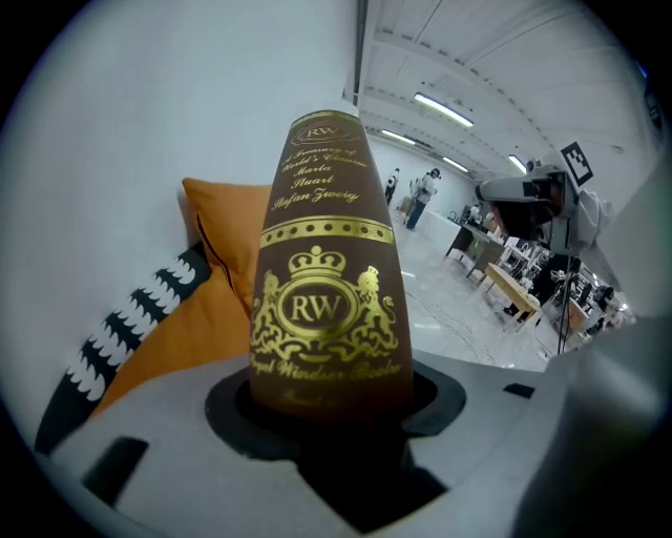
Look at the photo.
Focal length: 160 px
> How far is the surface at (473, 284) from where the picture was taken in m? Format: JSON
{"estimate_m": 2.09}
> What's the depth of the surface at (194, 209) in this frame in m? Format: JSON
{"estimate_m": 0.25}
> From where this photo was taken, how far away is the surface at (426, 167) in m? Format: JSON
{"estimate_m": 4.39}
> distance camera the surface at (459, 266)
(Unit: m) Format: JSON
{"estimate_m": 2.53}
> Which sits further from the lens, the surface at (252, 156) or the surface at (429, 190)? Format: JSON
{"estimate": "surface at (429, 190)"}
> The surface at (435, 250) — depth in m? Format: JSON
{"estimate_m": 2.87}
